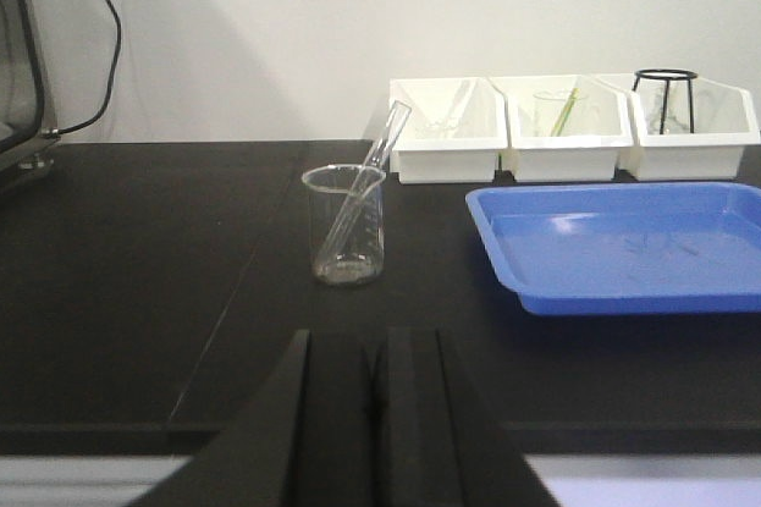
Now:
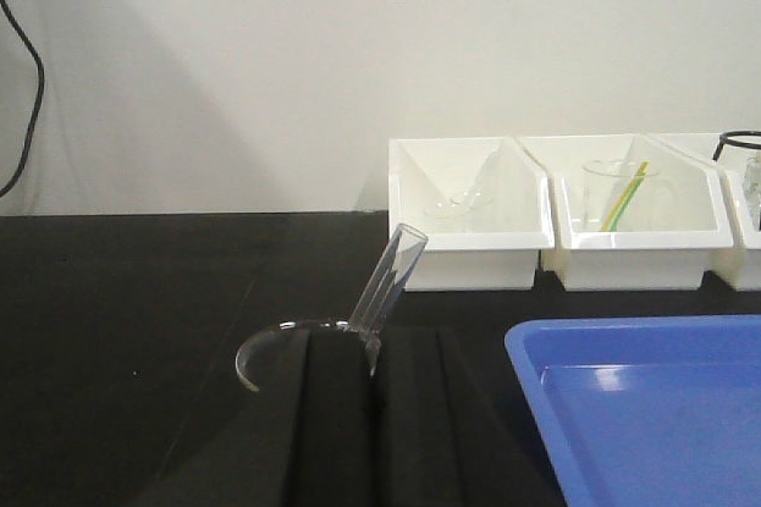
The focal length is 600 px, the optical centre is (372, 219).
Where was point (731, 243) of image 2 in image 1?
[631, 143]
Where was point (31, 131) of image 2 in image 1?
[111, 74]
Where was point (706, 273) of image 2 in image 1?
[619, 170]
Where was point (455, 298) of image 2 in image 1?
[437, 186]
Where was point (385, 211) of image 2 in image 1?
hidden
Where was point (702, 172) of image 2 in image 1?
[615, 95]
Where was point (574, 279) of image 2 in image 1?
[522, 172]
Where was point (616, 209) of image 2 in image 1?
[556, 126]
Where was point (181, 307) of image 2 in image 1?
[242, 193]
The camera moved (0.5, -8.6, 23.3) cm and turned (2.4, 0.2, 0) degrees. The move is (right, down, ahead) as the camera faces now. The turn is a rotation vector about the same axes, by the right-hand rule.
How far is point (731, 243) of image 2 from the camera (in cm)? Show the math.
In image 1: (631, 143)
Lens distortion: small
Corrected for the turn = (631, 143) rotated by (-2.4, -0.2, 0) degrees = (627, 169)
Parallax in x = 627 - 731 = -104 px
Pixels from centre = 627 - 372 = 255 px
Depth = (focal length * move right - pixels from centre * move ahead) / parallax = (600 * 0.5 - 255 * 23.3) / (-104) = (300 - 5941.5) / (-104) = -5641.5 / (-104) = 54.2 cm
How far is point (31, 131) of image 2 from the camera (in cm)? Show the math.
In image 1: (111, 74)
Lens distortion: small
Corrected for the turn = (111, 74) rotated by (-2.4, -0.2, 0) degrees = (111, 100)
Parallax in x = 111 - 31 = 80 px
Pixels from centre = 111 - 372 = -261 px
Depth = (focal length * move right - pixels from centre * move ahead) / parallax = (600 * 0.5 - (-261) * 23.3) / 80 = (300 - (-6081.3)) / 80 = 6381.3 / 80 = 79.8 cm
